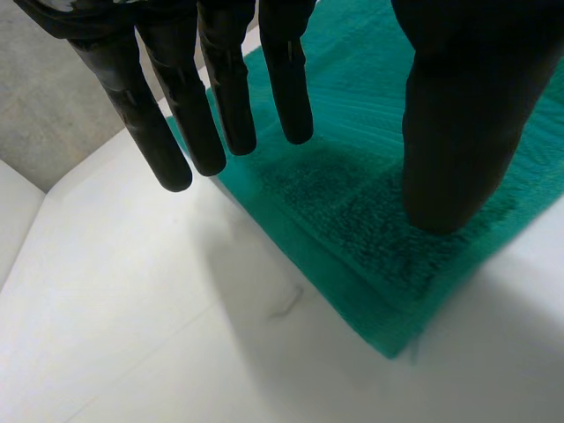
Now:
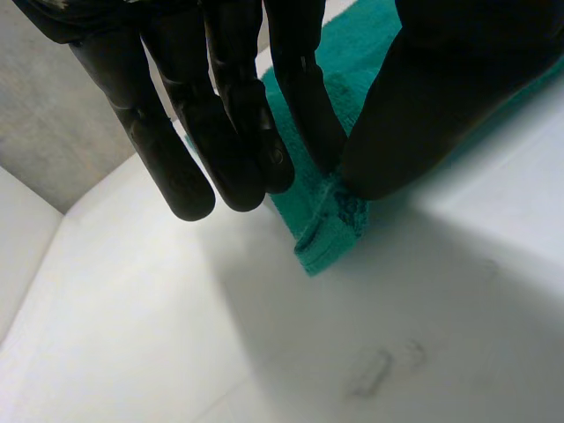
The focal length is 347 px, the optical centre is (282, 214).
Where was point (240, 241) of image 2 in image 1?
[205, 213]
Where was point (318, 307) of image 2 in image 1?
[258, 260]
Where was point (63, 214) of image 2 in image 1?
[44, 193]
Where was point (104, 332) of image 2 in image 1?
[88, 291]
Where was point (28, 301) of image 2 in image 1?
[15, 272]
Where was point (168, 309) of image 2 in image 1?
[144, 269]
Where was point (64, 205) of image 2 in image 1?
[46, 184]
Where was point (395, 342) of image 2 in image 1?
[306, 280]
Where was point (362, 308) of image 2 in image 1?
[289, 259]
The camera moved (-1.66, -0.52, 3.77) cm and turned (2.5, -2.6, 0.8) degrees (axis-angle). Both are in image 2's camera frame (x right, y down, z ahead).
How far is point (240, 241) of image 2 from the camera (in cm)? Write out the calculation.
In image 1: (205, 213)
Lens distortion: small
Corrected for the turn = (205, 213) rotated by (-2.5, 2.6, -0.8) degrees = (221, 229)
Disparity in x = 221 - 240 = -19 px
Pixels from centre = 221 - 282 = -61 px
Depth = (focal length * move right - pixels from centre * move ahead) / disparity = (347 * (-1.66) - (-61) * 3.77) / (-19) = (-576.02 - (-229.97)) / (-19) = -346.05 / (-19) = 18.2 cm
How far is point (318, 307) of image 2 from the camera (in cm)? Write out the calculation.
In image 1: (258, 260)
Lens distortion: small
Corrected for the turn = (258, 260) rotated by (-2.5, 2.6, -0.8) degrees = (274, 276)
Disparity in x = 274 - 318 = -44 px
Pixels from centre = 274 - 282 = -8 px
Depth = (focal length * move right - pixels from centre * move ahead) / disparity = (347 * (-1.66) - (-8) * 3.77) / (-44) = (-576.02 - (-30.16)) / (-44) = -545.86 / (-44) = 12.4 cm
